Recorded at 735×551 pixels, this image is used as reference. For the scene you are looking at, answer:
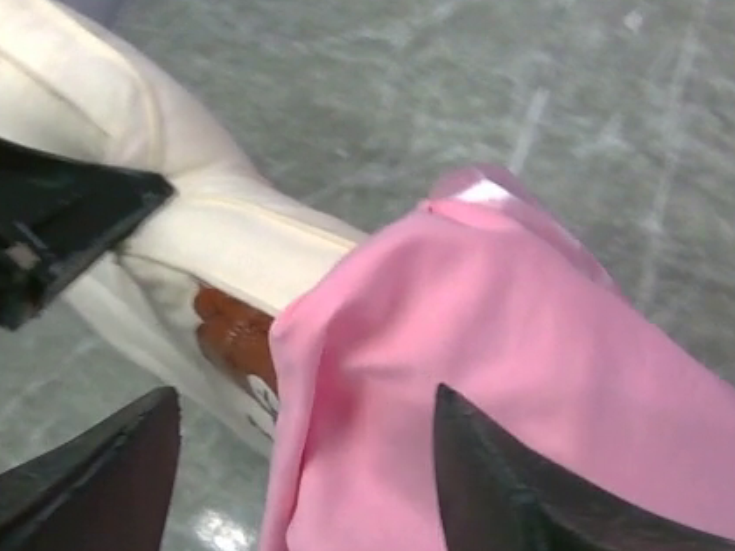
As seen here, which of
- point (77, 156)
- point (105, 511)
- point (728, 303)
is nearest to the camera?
point (105, 511)

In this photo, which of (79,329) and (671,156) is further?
(79,329)

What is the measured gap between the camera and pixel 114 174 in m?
0.314

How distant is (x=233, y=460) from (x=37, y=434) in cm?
20.1

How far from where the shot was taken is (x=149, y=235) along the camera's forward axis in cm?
31.1

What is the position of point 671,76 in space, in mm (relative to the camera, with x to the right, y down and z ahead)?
(229, -150, 541)

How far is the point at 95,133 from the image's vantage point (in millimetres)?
335

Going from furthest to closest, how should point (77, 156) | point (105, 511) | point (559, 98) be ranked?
point (559, 98) > point (77, 156) > point (105, 511)

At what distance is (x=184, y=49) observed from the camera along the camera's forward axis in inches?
27.86

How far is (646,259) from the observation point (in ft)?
1.624

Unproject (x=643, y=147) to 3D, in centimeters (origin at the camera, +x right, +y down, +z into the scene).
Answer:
(20.3, -9.4, 52.6)

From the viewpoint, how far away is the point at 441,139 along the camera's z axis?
1.901 feet

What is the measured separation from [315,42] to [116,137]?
1.202 feet

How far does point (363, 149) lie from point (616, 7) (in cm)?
23.2

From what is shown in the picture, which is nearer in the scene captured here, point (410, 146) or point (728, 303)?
point (728, 303)

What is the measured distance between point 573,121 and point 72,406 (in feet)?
1.590

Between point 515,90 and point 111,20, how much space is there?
490mm

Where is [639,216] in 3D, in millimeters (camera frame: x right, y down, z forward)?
(195, -42, 508)

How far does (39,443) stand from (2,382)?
0.081 metres

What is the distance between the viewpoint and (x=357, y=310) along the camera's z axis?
0.740 ft

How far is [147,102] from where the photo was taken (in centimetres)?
33.8

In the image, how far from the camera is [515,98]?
57.3 cm
